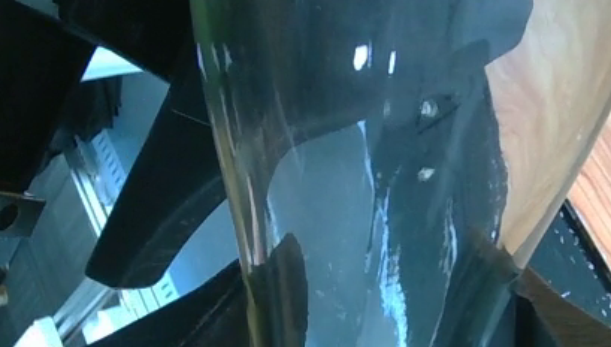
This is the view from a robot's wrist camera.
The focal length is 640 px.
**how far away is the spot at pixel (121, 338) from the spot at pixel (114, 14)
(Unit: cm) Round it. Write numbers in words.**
Seven centimetres.

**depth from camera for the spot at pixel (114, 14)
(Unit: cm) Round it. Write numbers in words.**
Fourteen centimetres.

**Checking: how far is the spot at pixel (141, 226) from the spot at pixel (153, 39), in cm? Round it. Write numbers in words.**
Four centimetres.

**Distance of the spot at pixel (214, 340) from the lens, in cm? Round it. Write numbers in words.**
Nine centimetres.

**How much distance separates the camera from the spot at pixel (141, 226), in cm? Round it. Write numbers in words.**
Sixteen centimetres.

